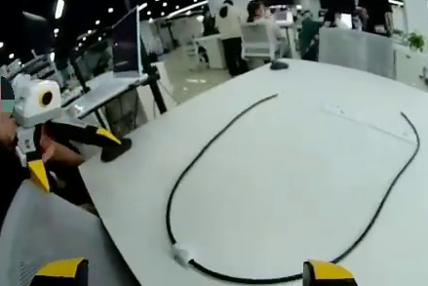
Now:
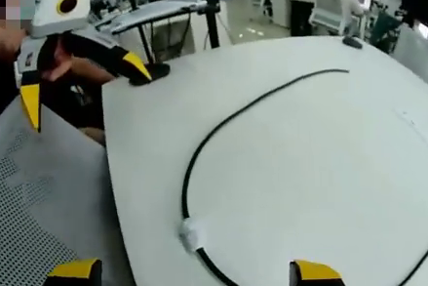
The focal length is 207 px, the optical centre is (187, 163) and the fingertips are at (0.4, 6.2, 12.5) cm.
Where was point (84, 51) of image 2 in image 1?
[65, 134]
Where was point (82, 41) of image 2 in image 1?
[62, 126]
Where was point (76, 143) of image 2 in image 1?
[75, 216]
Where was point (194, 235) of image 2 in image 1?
[184, 252]
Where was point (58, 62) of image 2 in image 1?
[44, 148]
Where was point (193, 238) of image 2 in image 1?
[184, 254]
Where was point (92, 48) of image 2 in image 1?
[70, 130]
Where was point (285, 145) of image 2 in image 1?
[240, 171]
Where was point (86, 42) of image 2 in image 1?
[65, 126]
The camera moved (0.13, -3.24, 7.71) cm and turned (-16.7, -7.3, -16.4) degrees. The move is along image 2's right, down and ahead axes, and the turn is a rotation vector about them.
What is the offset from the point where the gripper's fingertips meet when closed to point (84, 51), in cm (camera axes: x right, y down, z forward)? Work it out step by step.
Match in image 1: (65, 134)
Lens distortion: too large to triangulate
Depth: about 21.5 cm
Right of the camera: about -13.5 cm
Down from the camera: about -14.6 cm
From the fingertips = (right, down, depth) - fingertips = (-13.5, -14.6, 21.5) - (0.4, 6.2, 12.5) = (-13.9, -20.8, 9.0) cm
Between the fingers? no
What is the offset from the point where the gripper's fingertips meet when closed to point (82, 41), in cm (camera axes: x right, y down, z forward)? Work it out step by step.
Match in image 1: (62, 126)
Lens distortion: too large to triangulate
Depth: about 20.0 cm
Right of the camera: about -13.2 cm
Down from the camera: about -15.2 cm
From the fingertips = (right, down, depth) - fingertips = (-13.2, -15.2, 20.0) - (0.4, 6.2, 12.5) = (-13.6, -21.4, 7.5) cm
Between the fingers? no
